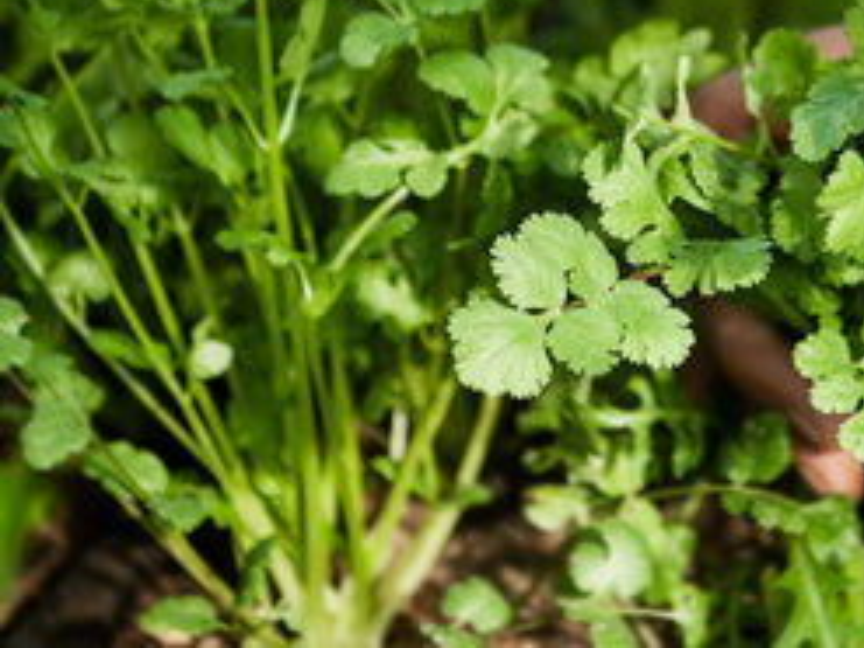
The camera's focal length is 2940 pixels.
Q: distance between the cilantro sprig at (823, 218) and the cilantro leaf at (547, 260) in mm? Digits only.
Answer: 61
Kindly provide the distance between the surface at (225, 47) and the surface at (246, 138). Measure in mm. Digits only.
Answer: 24
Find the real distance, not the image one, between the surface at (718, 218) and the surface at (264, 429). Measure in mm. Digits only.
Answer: 128
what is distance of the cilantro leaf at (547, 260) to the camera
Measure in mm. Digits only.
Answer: 604
